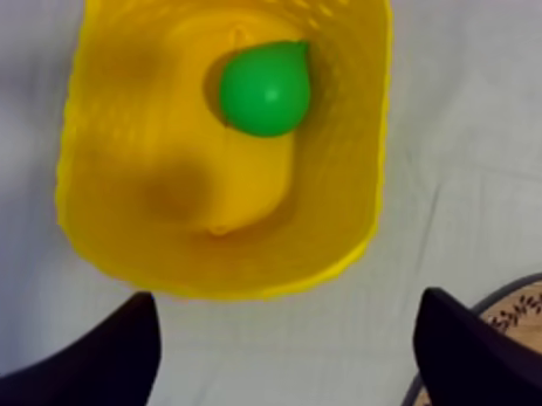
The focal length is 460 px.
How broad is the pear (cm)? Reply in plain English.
The pear is roughly 6.2 centimeters across.
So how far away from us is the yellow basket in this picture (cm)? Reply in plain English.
The yellow basket sits 28.9 centimeters from the camera.
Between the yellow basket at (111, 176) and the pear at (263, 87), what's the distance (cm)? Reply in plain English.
The distance of the yellow basket from the pear is about 11.8 centimeters.
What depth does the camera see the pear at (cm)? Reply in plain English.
The image puts the pear at a depth of 29.1 centimeters.
